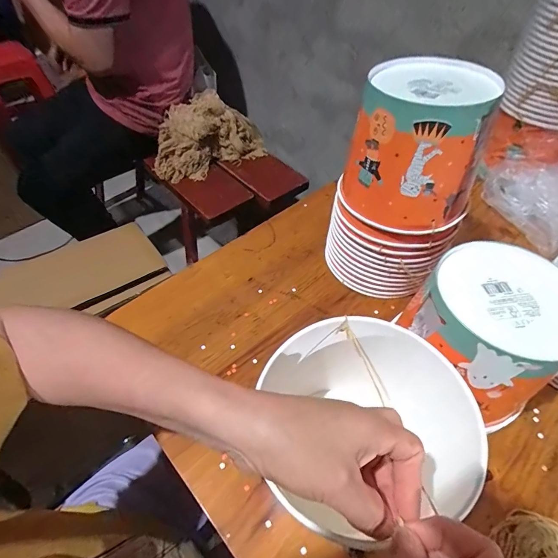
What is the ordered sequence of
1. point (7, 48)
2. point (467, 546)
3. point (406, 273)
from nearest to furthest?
point (467, 546), point (406, 273), point (7, 48)

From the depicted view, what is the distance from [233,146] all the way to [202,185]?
15.9 cm

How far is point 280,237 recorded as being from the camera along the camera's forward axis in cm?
56.1

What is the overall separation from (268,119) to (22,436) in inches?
44.15

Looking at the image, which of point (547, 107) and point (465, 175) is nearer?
point (465, 175)

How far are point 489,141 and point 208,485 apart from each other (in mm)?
716

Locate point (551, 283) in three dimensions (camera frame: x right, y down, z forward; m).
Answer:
(0.252, 0.004, 0.315)

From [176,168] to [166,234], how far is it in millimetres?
609

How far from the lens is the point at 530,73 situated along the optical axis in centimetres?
52.7

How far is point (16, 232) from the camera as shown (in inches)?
60.61

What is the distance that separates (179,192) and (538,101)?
88.7 centimetres

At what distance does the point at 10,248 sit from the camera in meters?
1.51

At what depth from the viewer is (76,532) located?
0.834 feet

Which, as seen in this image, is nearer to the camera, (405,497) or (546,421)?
(405,497)

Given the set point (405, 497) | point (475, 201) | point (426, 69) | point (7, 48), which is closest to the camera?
point (405, 497)

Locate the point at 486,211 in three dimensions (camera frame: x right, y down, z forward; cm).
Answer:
(37.3, -12.2, 61.2)

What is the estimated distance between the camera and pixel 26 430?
2.372 ft

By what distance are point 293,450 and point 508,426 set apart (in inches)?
12.60

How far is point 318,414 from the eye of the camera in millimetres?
196

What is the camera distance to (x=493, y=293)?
1.040ft

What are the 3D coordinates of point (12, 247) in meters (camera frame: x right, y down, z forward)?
(-1.183, -0.141, 1.511)

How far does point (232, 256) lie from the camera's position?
532 mm

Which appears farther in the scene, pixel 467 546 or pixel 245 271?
pixel 245 271
